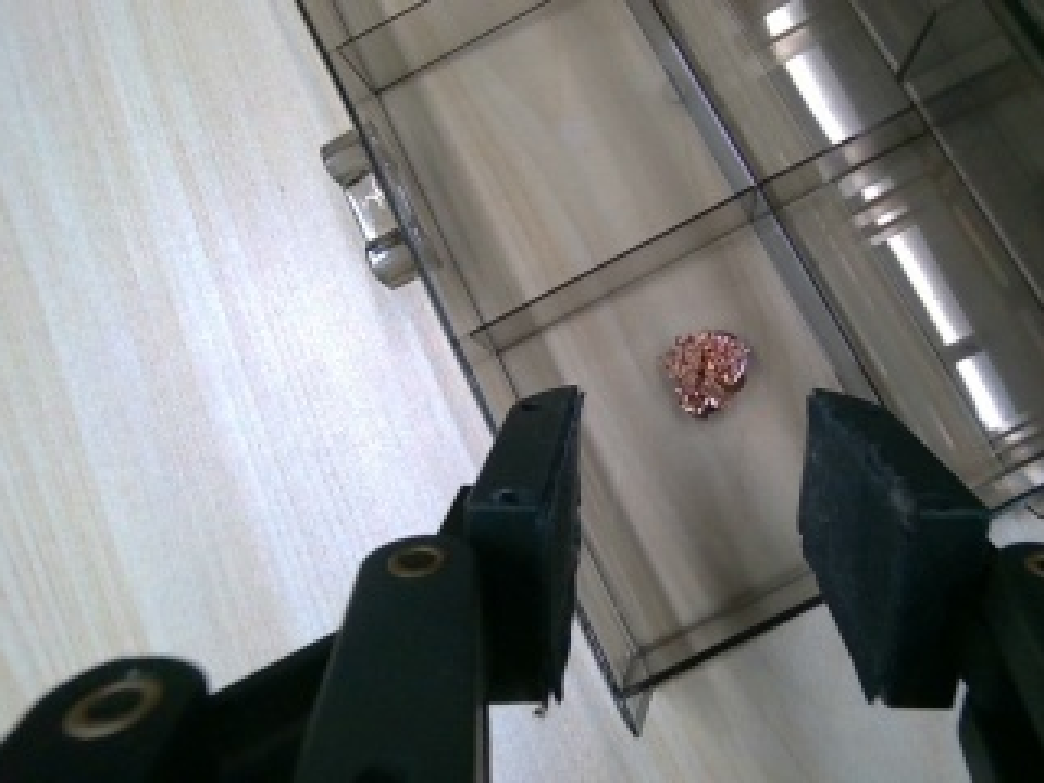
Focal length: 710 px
[request] Give me the range from the camera to the bare wooden table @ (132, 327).
A. 31 cm B. 17 cm C. 58 cm
[reply] B.
[request] Let me check the distance from the bare wooden table to the small crumpled pink-copper nugget @ (706, 367).
A. 13 cm B. 29 cm C. 20 cm
[reply] A.
